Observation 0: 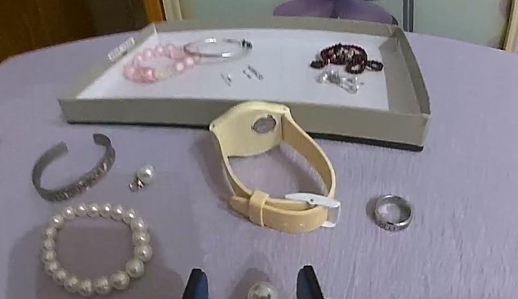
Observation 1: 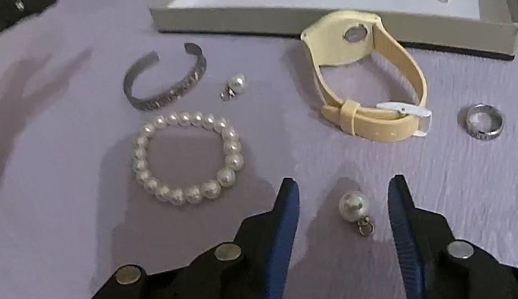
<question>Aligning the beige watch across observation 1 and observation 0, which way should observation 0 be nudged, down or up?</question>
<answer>up</answer>
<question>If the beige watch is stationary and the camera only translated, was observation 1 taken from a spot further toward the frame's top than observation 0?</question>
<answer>no</answer>
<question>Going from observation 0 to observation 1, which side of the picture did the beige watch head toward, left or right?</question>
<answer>right</answer>
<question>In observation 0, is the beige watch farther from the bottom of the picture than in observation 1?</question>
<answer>no</answer>
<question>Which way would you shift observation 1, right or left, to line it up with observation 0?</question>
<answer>left</answer>
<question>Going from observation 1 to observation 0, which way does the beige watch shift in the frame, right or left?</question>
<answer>left</answer>
